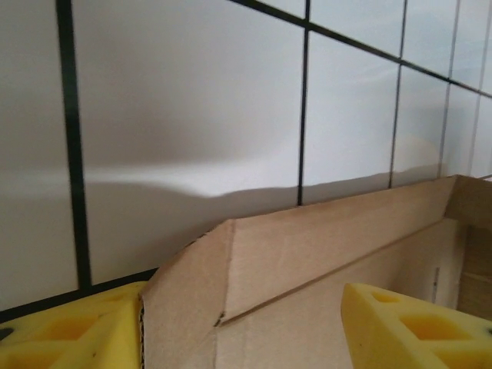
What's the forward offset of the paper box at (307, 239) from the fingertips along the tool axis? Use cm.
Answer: 5.7
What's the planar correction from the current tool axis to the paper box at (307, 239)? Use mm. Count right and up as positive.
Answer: [30, -20]
